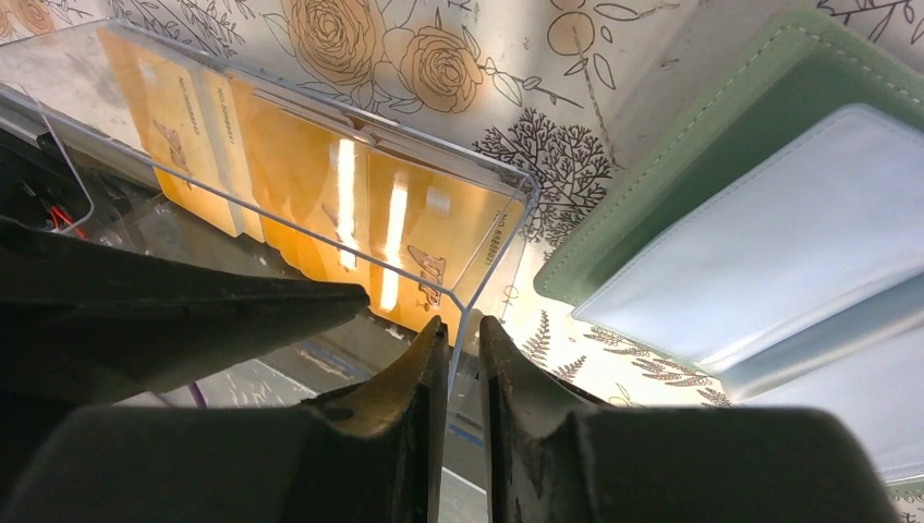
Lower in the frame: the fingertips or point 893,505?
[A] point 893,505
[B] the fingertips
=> A
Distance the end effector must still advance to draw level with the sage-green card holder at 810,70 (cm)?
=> 0.9 cm
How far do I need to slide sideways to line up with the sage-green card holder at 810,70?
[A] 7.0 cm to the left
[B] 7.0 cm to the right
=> B
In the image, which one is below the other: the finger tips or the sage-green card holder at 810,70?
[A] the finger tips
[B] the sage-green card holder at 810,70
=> A
